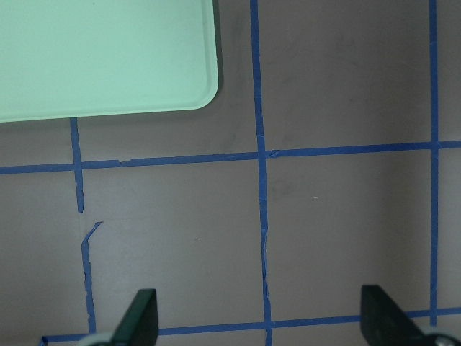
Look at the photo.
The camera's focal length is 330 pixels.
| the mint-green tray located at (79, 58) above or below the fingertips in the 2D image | above |
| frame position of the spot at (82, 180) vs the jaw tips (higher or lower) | higher |
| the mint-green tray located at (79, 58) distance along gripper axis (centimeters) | 28.3 |
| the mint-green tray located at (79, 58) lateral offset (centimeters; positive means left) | +20.9 |
